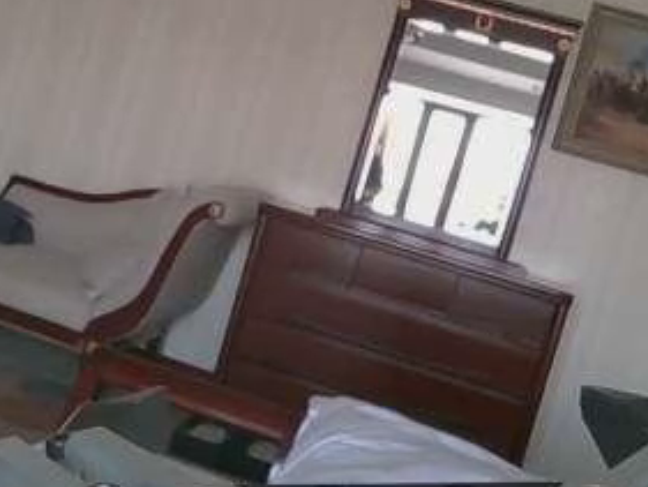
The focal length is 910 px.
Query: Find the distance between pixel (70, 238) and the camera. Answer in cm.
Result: about 373.3 cm
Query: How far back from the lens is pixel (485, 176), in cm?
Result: about 360.7 cm
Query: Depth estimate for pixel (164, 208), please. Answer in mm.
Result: about 3399 mm
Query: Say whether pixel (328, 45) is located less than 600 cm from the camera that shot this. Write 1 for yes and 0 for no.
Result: 1
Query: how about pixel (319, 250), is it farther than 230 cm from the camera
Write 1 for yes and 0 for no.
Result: 1
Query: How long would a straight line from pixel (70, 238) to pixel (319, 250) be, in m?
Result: about 1.115 m
